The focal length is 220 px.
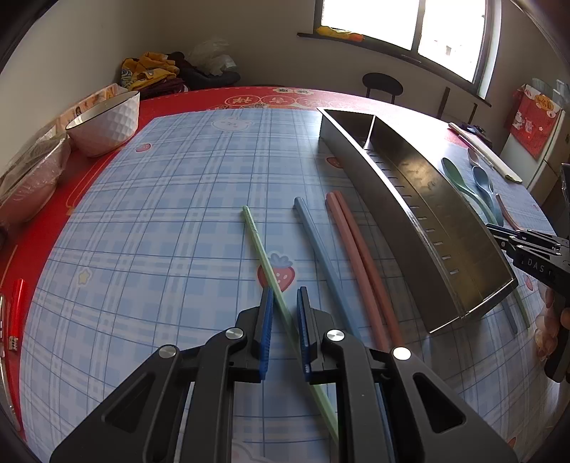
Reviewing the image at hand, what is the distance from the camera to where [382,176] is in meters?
0.15

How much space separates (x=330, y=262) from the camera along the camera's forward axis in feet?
0.47

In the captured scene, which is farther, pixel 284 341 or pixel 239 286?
pixel 239 286

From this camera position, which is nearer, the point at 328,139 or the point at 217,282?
the point at 217,282

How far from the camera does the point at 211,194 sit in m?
0.19

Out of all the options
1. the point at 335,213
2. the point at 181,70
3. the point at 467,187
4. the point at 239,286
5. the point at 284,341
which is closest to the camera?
the point at 284,341

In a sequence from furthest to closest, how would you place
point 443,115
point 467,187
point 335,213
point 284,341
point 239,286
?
point 443,115 → point 467,187 → point 335,213 → point 239,286 → point 284,341

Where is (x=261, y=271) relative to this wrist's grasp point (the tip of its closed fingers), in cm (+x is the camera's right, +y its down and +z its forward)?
(-1.4, -1.2, 1.3)

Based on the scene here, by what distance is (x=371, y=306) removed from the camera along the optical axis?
12.7 cm

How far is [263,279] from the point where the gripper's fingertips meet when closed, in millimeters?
17

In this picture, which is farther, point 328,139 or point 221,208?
point 328,139

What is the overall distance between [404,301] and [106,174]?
0.35 meters

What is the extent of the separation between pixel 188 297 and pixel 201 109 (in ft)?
1.22

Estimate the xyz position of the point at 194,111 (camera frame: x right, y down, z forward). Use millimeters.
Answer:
(-168, -239, 344)

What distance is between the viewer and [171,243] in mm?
152

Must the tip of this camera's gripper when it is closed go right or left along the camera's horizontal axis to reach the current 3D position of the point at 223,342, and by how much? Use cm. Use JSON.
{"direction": "left", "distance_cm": 2.1}

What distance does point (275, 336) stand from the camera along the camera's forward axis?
117 mm

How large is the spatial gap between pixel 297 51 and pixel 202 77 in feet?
1.80

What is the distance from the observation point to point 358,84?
1.00m

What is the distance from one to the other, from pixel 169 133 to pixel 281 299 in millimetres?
302

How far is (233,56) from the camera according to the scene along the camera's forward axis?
869 millimetres

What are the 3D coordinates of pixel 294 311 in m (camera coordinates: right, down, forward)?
(0.007, 0.045, 0.127)

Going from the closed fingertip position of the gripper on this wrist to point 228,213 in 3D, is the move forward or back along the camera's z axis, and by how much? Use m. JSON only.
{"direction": "forward", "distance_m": 0.045}

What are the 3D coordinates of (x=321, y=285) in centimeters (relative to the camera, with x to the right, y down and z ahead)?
(2.5, 3.2, 13.9)

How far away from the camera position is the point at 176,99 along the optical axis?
41.2 cm

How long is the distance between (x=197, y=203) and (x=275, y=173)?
8.3cm

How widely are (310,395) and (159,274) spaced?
125 millimetres
